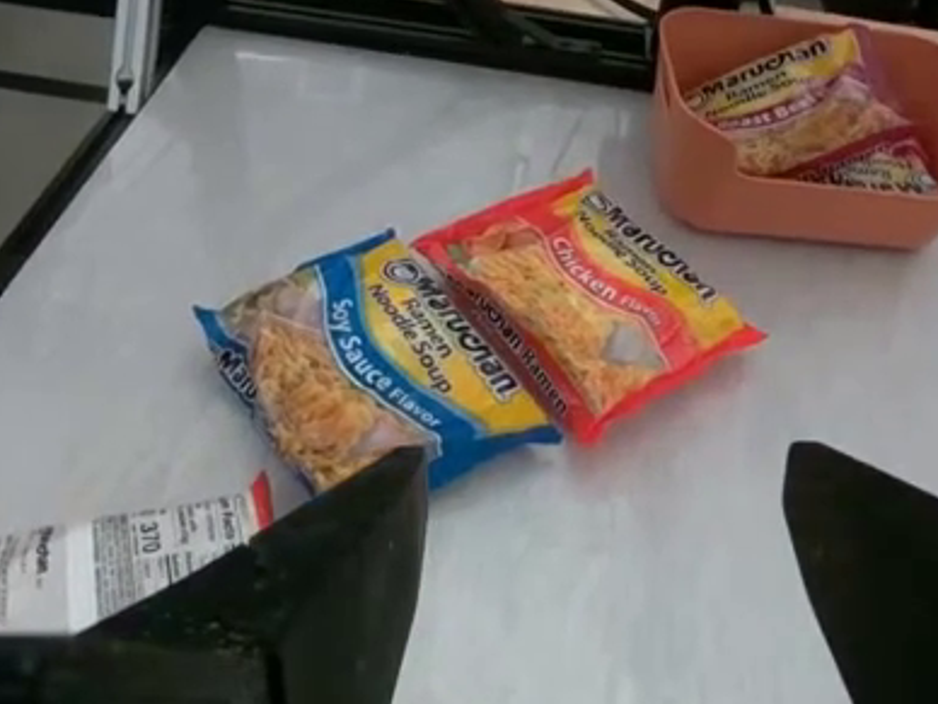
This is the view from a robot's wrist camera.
**Should the gripper be moved down or up in the picture so that it moves toward the face-down packet at x=90, y=560?
a. down b. up**
a.

**Is the gripper to the right of the blue packet at x=356, y=361?
a. No b. Yes**
b.

**Which side of the frame should the face-down packet at x=90, y=560 be slid toward to align with the gripper?
a. left b. right**
b.

**which way does the red packet at x=583, y=298 need to move to get to the face-down packet at x=90, y=560? left or right?
a. right b. left**
b.

